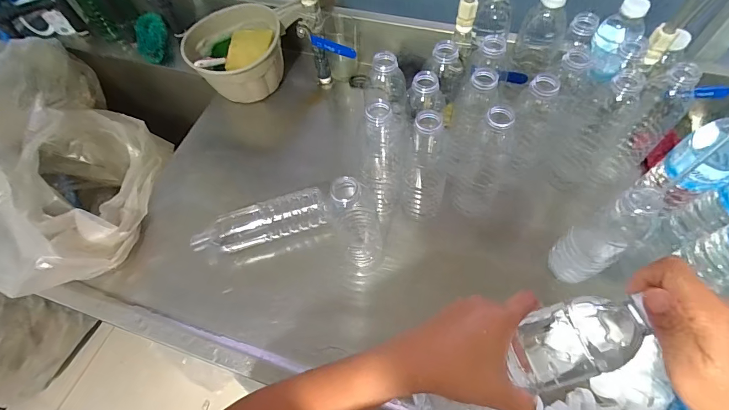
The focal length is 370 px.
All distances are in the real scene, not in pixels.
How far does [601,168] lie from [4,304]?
1467 mm

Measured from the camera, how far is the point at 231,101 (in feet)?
2.29

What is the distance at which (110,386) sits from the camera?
1.33 meters

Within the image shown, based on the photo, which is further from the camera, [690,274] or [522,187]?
[522,187]

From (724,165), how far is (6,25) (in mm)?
1380

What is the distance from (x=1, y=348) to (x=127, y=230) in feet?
2.77

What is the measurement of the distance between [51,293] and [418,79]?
0.59m

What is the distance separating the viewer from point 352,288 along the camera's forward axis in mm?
556

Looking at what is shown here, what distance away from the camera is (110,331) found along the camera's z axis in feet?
4.53

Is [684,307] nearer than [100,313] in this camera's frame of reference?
Yes

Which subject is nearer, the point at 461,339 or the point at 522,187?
the point at 461,339

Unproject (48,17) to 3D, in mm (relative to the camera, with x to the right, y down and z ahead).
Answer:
(-711, -421, 836)

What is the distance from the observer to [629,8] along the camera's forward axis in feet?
1.59

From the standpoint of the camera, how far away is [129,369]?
1.33m

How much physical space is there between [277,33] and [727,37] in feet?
2.33

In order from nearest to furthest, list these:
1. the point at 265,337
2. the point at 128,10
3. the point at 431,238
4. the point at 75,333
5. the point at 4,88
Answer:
the point at 265,337 → the point at 431,238 → the point at 4,88 → the point at 128,10 → the point at 75,333

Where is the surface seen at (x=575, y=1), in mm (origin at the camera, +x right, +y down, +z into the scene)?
(352, -339, 611)

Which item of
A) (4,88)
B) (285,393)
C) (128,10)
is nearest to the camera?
(285,393)

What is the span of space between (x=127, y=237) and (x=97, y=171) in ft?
1.31

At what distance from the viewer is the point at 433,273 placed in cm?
59.5

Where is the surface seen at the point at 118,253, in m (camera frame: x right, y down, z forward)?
(-0.376, 0.073, 0.569)

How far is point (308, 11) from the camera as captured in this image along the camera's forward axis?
0.60 meters

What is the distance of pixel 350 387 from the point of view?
0.974 feet
